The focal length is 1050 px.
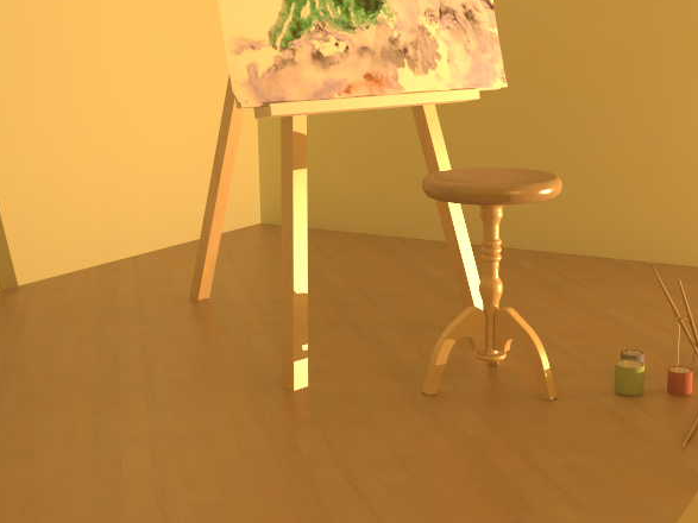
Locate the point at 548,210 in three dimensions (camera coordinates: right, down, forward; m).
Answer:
(0.83, -0.21, 4.38)

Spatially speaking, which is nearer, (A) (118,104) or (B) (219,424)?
(B) (219,424)

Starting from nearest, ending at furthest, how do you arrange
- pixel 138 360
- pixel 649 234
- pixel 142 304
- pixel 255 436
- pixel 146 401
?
pixel 255 436 → pixel 146 401 → pixel 138 360 → pixel 142 304 → pixel 649 234

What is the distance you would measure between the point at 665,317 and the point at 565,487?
4.55ft

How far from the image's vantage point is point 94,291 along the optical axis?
385cm

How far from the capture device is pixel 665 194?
162 inches

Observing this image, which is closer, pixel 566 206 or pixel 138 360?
pixel 138 360

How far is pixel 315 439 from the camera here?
2.42 metres

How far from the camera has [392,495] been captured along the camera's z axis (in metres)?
2.13

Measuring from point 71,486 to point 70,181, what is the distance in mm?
2157

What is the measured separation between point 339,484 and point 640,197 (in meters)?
2.40

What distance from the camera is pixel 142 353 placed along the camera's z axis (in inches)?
122

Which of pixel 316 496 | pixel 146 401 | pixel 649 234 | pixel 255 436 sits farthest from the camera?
pixel 649 234

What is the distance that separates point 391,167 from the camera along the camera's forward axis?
15.6ft

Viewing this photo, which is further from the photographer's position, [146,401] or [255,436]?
[146,401]

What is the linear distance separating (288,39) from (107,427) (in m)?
1.07

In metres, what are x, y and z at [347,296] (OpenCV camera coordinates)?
(0.00, 0.12, 3.72)

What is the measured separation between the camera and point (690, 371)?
8.75 ft

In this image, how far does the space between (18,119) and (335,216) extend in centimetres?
162

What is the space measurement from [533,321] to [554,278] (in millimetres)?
614

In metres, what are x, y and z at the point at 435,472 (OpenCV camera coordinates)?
(0.18, 0.44, 2.23)

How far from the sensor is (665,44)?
3996 millimetres

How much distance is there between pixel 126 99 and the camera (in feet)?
14.2
